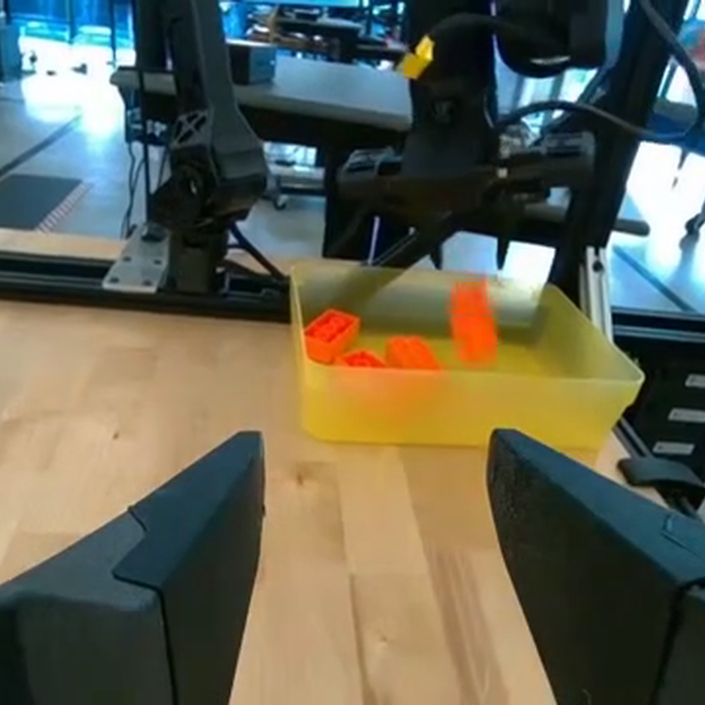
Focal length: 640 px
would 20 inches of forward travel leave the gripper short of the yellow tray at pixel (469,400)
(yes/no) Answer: no
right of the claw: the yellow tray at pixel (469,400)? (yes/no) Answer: yes
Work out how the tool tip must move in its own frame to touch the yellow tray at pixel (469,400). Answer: right 3.8 inches, then down 4.9 inches, then forward 12.3 inches
